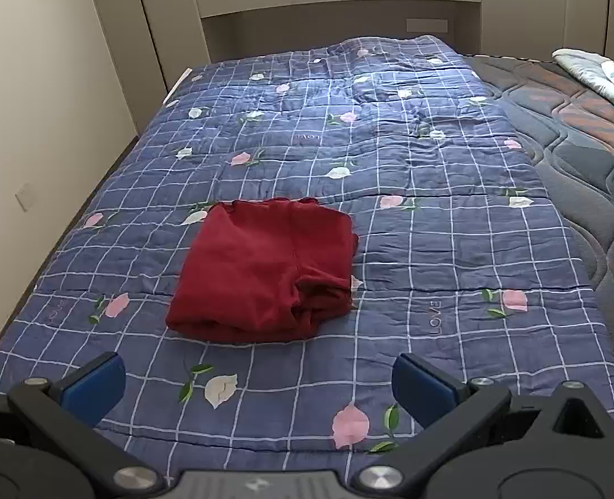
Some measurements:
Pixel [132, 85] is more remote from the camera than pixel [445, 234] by 140.2 centimeters.
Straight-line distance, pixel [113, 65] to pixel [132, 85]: 16.4 centimeters.
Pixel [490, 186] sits 72.2 centimeters from the camera.
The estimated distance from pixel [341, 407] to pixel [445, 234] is 33.1 centimeters.
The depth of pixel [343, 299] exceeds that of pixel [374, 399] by 8.7 centimeters.
